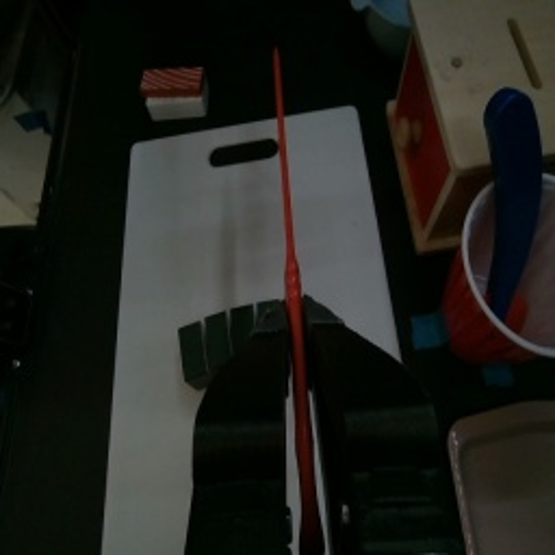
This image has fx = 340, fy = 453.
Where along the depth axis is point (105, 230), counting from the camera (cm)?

Roughly 35.9 cm.

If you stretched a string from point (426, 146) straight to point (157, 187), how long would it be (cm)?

It comes to 27.0 cm.

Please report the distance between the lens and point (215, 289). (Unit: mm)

Roughly 327 mm.

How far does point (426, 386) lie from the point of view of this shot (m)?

I'd estimate 0.290 m.

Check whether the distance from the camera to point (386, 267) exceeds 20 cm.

yes

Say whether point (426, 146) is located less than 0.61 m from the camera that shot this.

yes

